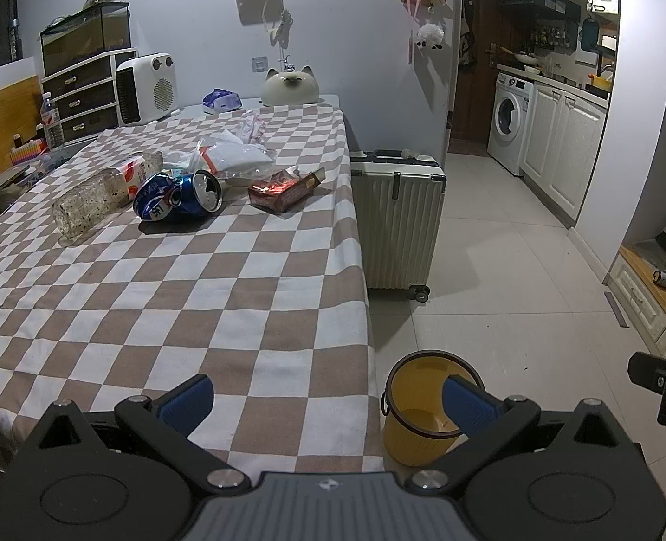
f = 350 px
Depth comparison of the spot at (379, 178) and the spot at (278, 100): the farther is the spot at (379, 178).
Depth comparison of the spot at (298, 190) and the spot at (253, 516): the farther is the spot at (298, 190).
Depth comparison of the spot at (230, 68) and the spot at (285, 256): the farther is the spot at (230, 68).
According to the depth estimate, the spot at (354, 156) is 1.162 m from the camera.
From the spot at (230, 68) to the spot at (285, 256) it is 1.049 m.
